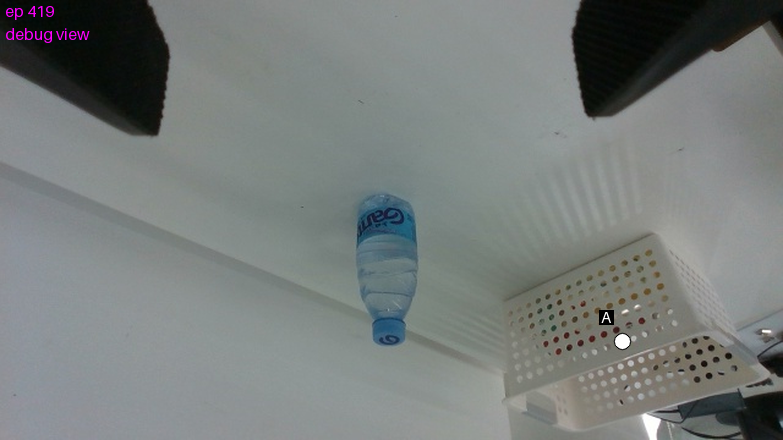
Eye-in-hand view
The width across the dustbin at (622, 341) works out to 28.1 centimeters.
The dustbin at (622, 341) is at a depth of 61.6 centimeters.
